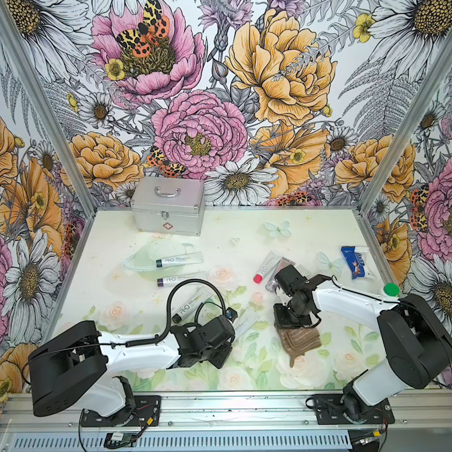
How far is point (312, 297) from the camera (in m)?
0.65
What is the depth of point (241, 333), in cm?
88.0
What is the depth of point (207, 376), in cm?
81.3
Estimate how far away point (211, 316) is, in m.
0.93
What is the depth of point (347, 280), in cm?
102.0
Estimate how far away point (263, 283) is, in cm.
100.3
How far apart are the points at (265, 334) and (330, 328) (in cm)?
20.5
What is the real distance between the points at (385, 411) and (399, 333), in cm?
45.1
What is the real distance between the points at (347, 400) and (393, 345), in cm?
29.1
